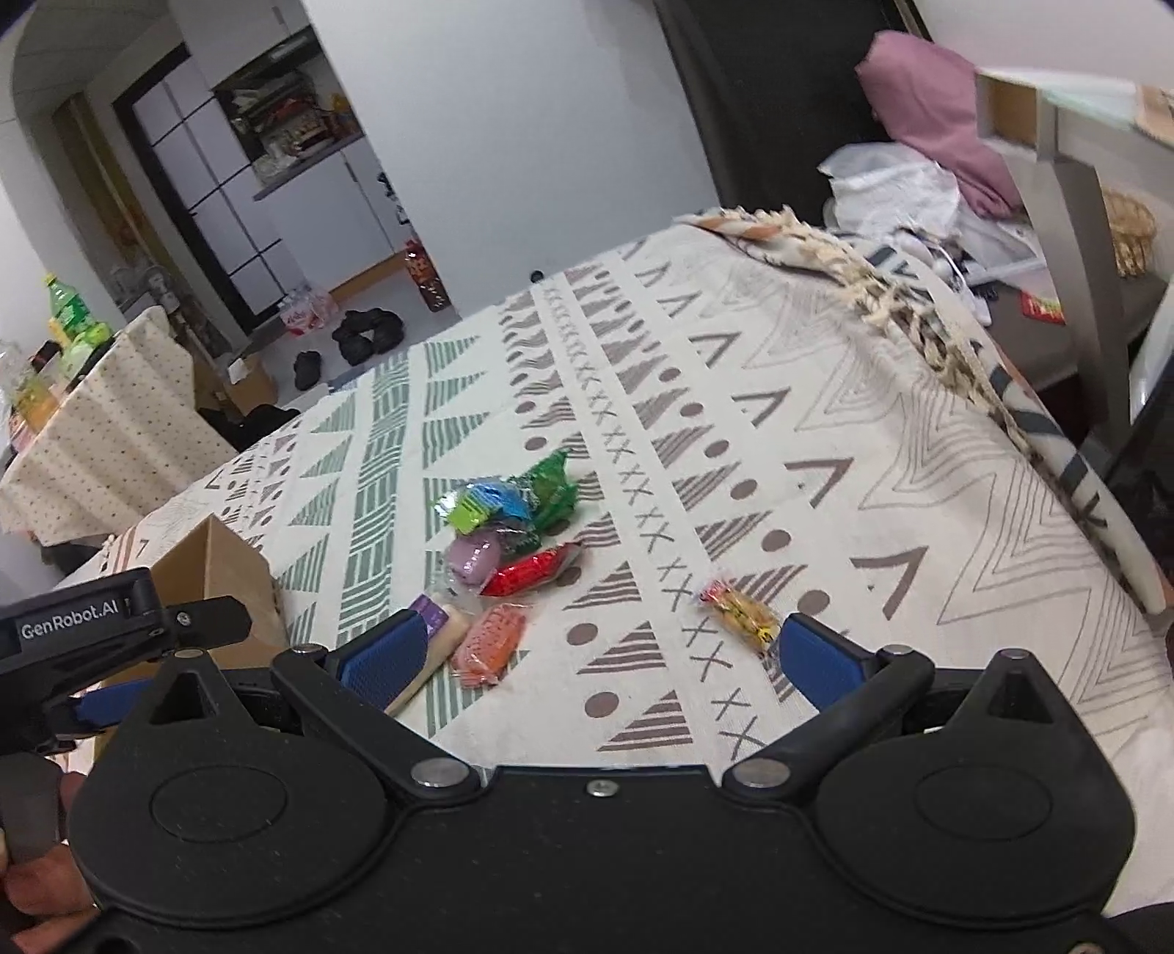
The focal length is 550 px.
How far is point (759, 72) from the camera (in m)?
0.504
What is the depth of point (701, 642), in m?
0.281
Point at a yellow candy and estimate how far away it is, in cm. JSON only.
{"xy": [738, 613], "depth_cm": 26.7}
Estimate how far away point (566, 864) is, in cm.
4.3
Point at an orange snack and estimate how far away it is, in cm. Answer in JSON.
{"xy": [492, 643], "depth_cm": 30.5}
